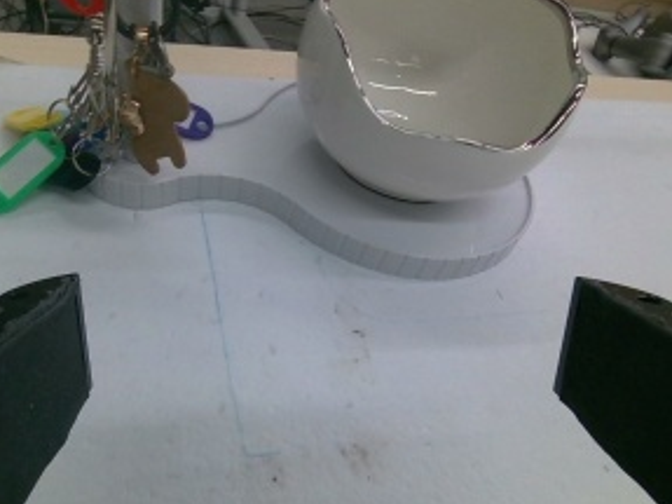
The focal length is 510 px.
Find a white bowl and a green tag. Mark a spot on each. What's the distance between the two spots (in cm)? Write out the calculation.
White bowl: at (441, 87), depth ≈ 29.4 cm
Green tag: at (19, 169), depth ≈ 23.6 cm
Gap in the image plane ≈ 22.4 cm
Depth gap = 29.4 − 23.6 = 5.8 cm
Total distance = √(gap in the image plane² + depth gap²) = √(22.4² + 5.8²) = 23.1 cm
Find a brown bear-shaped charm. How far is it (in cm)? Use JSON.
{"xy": [153, 118], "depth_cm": 21.8}
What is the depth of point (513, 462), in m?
0.198
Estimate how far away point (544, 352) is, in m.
0.238
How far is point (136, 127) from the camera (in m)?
0.225
